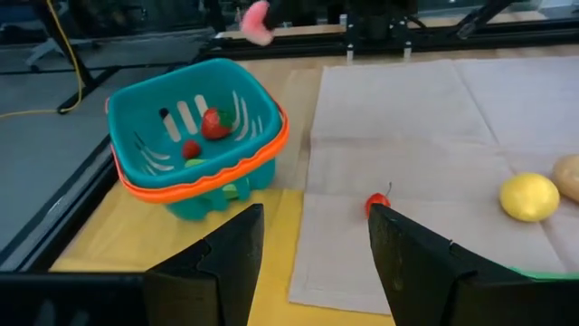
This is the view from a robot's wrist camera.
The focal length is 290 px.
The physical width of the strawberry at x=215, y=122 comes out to 0.040 meters.
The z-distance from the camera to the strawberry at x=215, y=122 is 0.400 meters.
